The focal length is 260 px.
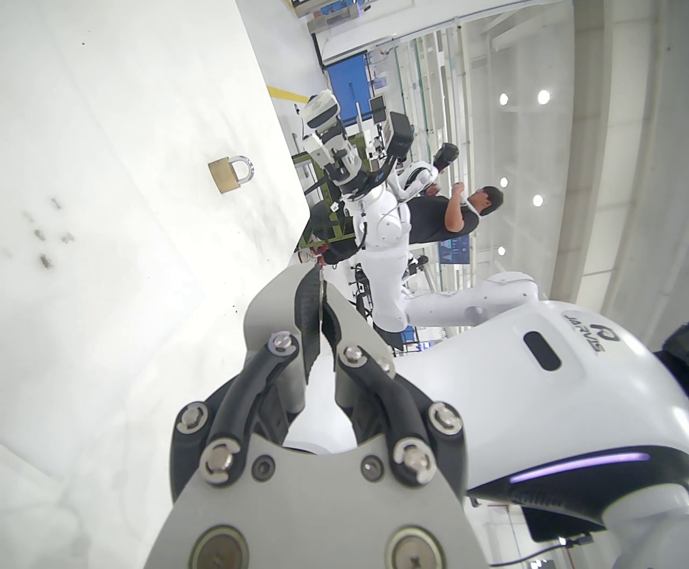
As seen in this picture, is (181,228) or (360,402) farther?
(181,228)

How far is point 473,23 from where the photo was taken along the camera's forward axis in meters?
3.98

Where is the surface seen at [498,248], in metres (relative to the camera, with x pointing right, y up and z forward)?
(3.732, 0.842, 5.439)

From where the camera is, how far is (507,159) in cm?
473.7

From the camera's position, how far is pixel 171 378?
0.25 m

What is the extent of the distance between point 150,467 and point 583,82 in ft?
19.22

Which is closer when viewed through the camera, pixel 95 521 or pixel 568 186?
pixel 95 521

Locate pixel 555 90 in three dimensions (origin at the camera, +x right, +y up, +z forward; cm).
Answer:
(356.4, 305.4, 362.7)

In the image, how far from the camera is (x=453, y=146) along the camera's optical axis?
7.608 ft

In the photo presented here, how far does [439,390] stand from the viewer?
1.213ft

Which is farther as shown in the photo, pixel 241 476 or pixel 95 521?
pixel 95 521

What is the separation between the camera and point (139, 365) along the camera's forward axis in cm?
22.0

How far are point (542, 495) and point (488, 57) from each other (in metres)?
6.32

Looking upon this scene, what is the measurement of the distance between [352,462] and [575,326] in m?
0.42

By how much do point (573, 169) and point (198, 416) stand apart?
6.04 meters

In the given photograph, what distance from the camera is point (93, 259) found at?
0.648ft

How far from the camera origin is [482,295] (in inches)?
22.05

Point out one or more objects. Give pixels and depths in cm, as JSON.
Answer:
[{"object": "thin key", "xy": [322, 294], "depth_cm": 12.4}]
